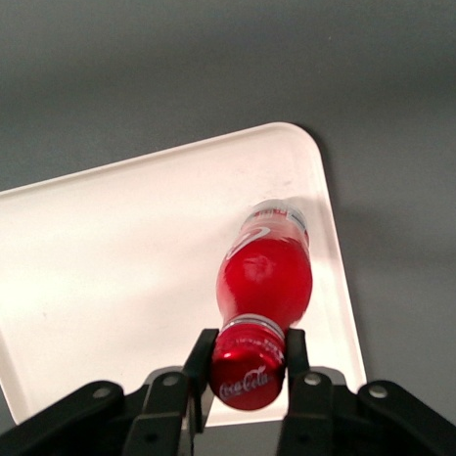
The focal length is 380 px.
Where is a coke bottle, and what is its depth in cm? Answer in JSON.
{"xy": [264, 274], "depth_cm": 17.9}
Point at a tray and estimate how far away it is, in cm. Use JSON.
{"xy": [88, 267], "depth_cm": 36.0}
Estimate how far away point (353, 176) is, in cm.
31.0
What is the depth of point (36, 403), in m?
0.401
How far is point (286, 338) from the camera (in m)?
0.147
